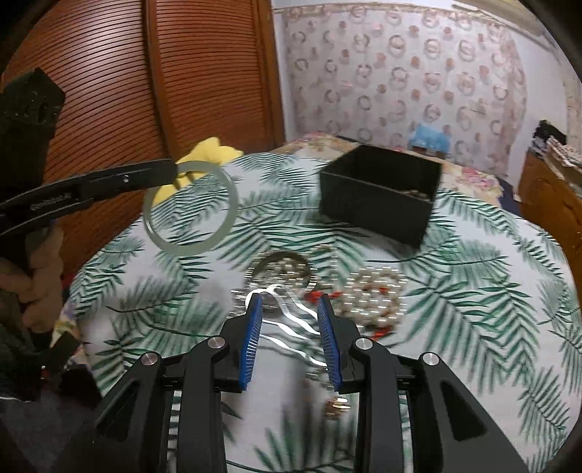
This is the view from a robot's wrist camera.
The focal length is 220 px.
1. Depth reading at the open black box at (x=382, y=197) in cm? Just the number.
20.0
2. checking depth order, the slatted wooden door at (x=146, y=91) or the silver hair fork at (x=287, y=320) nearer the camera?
silver hair fork
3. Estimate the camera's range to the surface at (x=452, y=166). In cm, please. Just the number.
103.2
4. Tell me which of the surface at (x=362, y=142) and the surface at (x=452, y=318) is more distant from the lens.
surface at (x=362, y=142)
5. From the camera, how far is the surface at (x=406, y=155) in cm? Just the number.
26.4
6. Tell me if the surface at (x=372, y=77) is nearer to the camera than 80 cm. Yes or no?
No.
